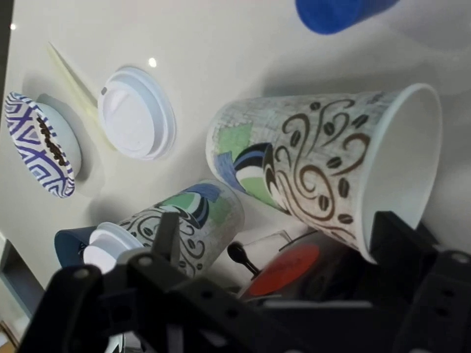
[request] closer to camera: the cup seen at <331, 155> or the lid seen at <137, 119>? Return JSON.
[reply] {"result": "cup"}
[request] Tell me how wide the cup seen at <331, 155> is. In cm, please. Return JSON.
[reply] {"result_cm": 7.4}
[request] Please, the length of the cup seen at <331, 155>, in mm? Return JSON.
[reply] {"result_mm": 117}
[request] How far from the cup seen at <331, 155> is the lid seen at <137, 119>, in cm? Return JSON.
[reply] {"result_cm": 22.2}
